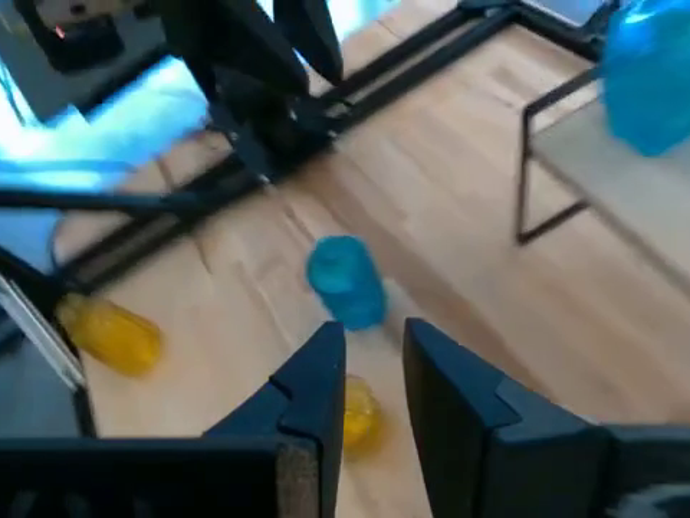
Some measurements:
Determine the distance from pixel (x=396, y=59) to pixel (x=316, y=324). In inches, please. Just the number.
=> 15.8
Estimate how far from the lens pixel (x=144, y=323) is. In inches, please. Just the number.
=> 20.3
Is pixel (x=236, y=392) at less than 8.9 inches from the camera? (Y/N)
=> N.
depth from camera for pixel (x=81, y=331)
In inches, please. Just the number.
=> 17.9
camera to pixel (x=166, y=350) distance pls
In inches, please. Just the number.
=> 20.8
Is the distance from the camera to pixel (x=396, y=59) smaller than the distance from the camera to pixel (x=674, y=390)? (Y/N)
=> N.
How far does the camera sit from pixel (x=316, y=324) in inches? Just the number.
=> 19.5
